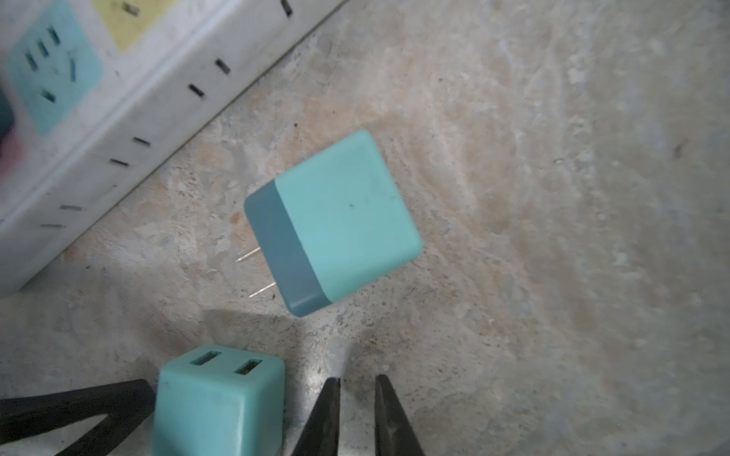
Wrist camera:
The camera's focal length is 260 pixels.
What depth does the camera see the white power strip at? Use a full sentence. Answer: By my estimate, the white power strip is 9.2 centimetres from the camera.
